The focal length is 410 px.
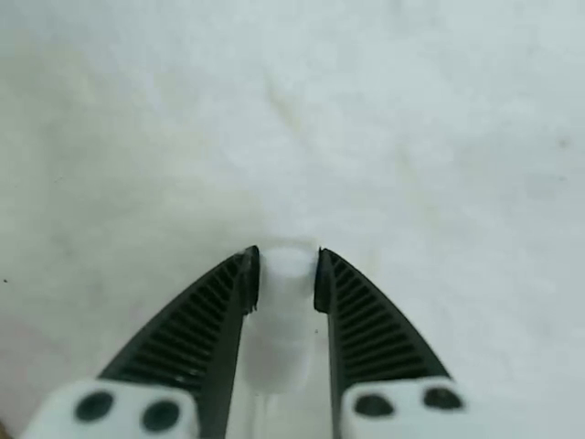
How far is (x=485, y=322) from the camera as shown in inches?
5.58

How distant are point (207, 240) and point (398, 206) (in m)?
0.067

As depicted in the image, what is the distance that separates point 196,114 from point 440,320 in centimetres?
10.8

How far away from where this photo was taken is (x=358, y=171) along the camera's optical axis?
13.5 cm

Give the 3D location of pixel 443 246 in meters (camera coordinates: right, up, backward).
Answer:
(0.048, -0.009, -0.138)

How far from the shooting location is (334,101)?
0.431 feet

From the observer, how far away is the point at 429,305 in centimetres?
14.2

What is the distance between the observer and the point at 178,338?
9.5 cm

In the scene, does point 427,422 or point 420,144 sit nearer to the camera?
point 427,422

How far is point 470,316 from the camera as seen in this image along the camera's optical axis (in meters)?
0.142

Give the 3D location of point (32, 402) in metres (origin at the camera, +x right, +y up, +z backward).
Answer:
(-0.105, -0.072, -0.161)

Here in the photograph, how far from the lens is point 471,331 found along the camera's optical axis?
0.143 m

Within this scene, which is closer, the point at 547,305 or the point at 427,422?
the point at 427,422

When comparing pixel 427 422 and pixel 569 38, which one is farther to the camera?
pixel 569 38

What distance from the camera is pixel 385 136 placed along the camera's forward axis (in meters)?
0.132

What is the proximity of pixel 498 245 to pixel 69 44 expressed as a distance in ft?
0.505

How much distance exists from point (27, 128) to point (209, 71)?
66mm

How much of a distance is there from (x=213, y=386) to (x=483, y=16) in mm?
126

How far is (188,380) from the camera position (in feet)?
0.281

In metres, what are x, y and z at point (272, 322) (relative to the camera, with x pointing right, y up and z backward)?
(-0.009, -0.035, -0.143)

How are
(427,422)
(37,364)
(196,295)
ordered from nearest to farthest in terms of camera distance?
1. (427,422)
2. (196,295)
3. (37,364)

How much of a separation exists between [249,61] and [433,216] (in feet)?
0.256

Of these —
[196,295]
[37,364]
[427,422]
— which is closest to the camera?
[427,422]
